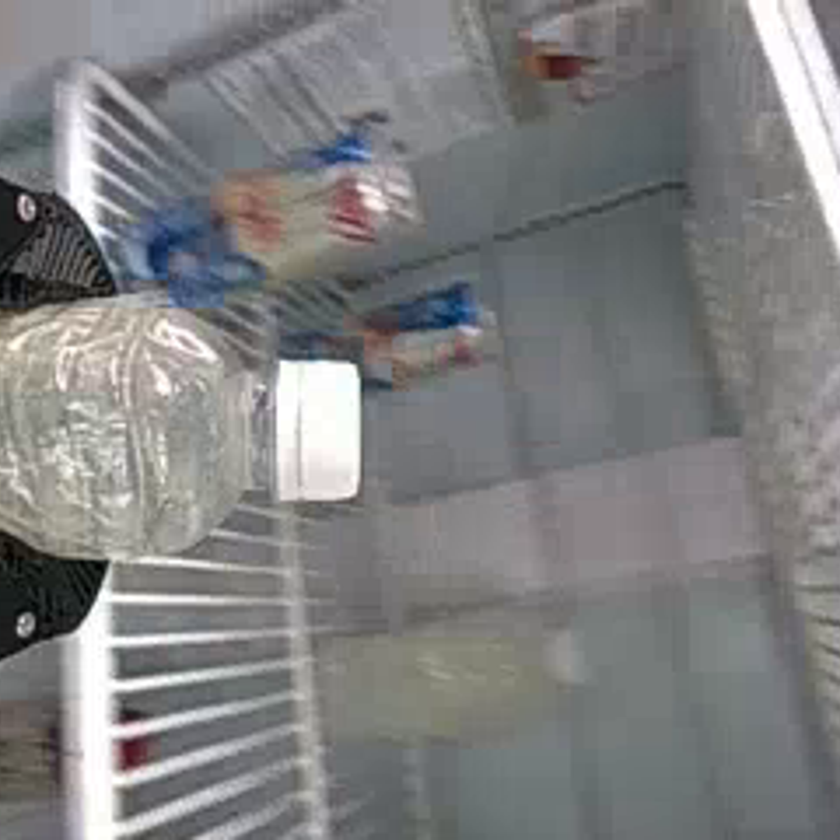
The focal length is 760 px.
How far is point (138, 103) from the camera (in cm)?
40.1
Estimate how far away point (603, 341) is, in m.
0.584
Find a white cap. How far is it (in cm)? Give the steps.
Pixel: (316, 386)
Endpoints: (318, 362), (318, 498)
Span in the image = 498 − 362 = 136 px
True span ≈ 2.9 cm
Distance = focal length × true span / span in the image = 760 × 2.9 / 136 = 16.2 cm
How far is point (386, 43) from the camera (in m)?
0.397
